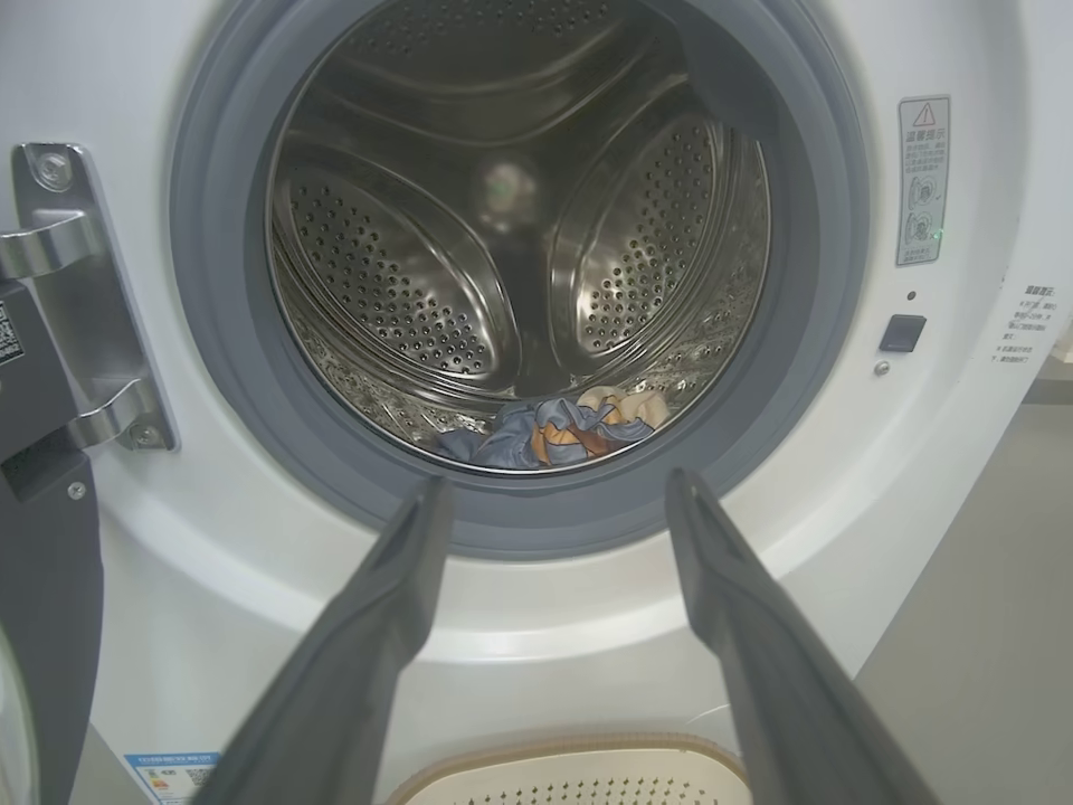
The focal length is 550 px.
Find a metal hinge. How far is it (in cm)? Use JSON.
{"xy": [55, 255], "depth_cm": 19.1}
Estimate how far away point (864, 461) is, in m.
0.340
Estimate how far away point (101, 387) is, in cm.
23.2
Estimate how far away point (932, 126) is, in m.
0.247
